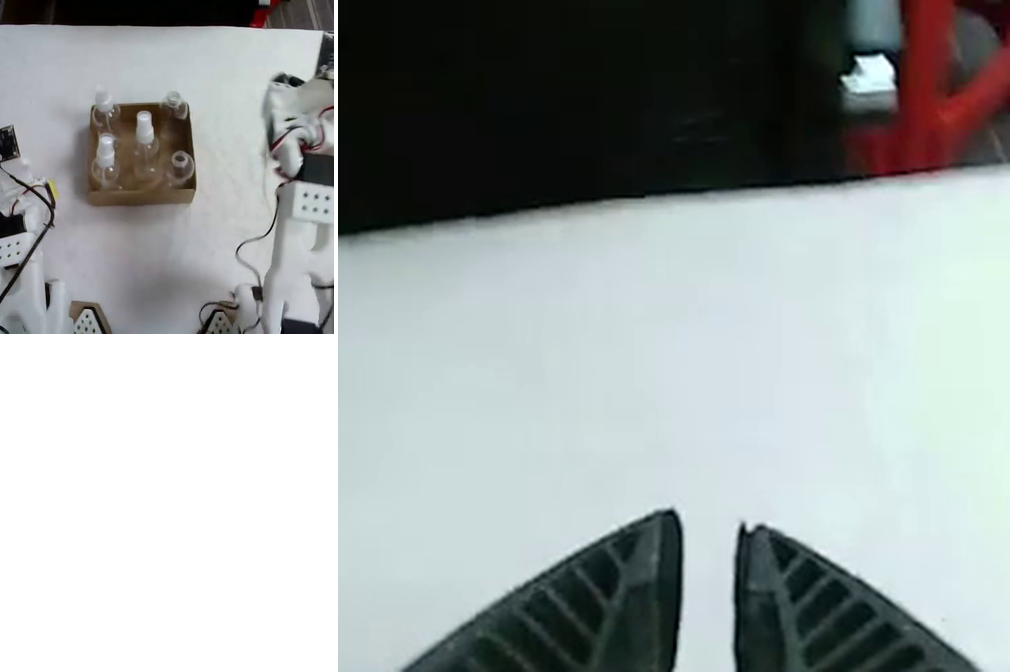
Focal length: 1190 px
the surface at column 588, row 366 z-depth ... 16.0 inches
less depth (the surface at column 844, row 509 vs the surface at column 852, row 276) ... the surface at column 844, row 509
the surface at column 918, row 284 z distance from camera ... 16.6 inches
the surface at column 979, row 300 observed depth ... 16.3 inches
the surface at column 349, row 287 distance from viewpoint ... 17.2 inches
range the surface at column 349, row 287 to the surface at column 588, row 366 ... 3.8 inches
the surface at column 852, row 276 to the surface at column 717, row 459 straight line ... 3.6 inches
